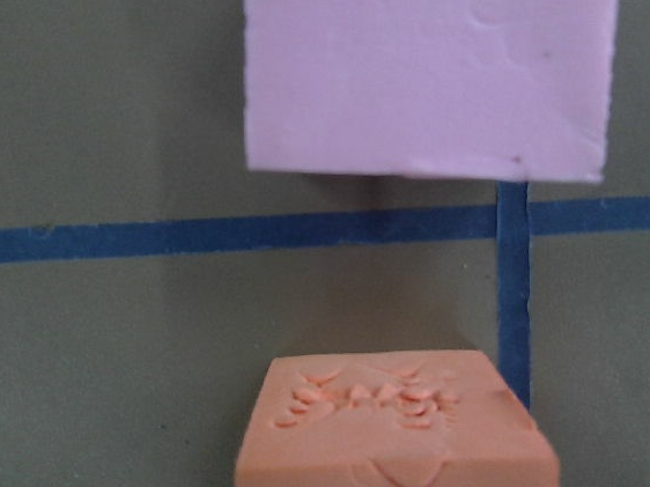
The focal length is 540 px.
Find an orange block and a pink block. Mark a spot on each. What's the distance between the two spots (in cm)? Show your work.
Orange block: pixel (422, 428), depth ≈ 11.1 cm
Pink block: pixel (418, 64), depth ≈ 8.9 cm
Offset in the image plane ≈ 6.9 cm
Depth offset = 11.1 - 8.9 = 2.2 cm
Straight-line distance = sqrt(offset in the image plane^2 + depth offset^2) = sqrt(6.9^2 + 2.2^2) = 7.2 cm
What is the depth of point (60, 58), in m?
0.145
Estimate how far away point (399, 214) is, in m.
0.153
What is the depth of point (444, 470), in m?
0.099
